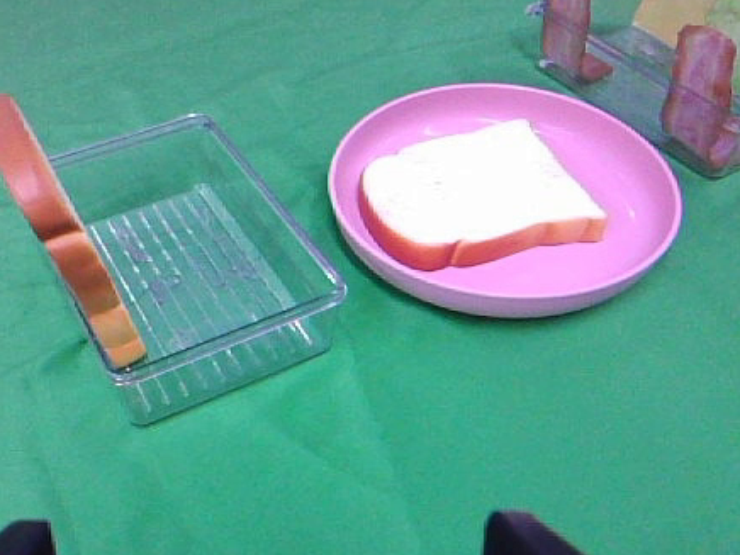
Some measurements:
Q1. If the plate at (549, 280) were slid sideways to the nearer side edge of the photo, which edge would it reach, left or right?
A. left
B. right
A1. B

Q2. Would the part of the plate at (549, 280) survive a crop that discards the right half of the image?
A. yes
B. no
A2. B

